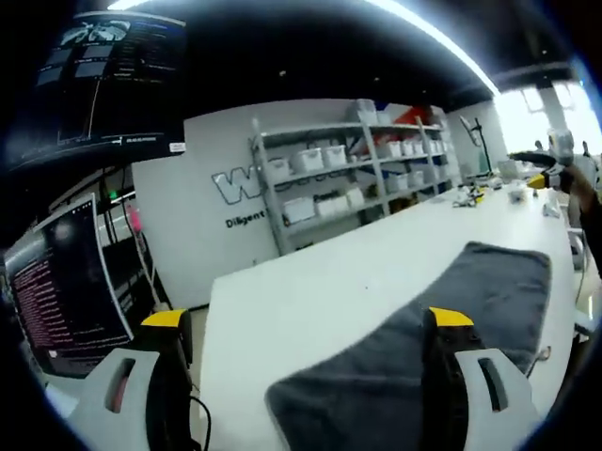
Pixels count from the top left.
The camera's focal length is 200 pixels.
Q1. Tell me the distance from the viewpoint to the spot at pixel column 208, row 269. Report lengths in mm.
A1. 2331 mm

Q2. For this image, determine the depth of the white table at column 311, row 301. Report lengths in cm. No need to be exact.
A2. 55 cm

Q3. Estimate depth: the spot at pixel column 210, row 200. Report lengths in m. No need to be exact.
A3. 2.35 m

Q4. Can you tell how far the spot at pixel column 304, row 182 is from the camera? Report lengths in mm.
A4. 2850 mm

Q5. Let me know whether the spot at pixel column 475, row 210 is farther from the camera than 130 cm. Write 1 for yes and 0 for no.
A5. 0

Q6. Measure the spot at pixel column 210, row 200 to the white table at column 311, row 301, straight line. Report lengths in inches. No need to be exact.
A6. 88 in

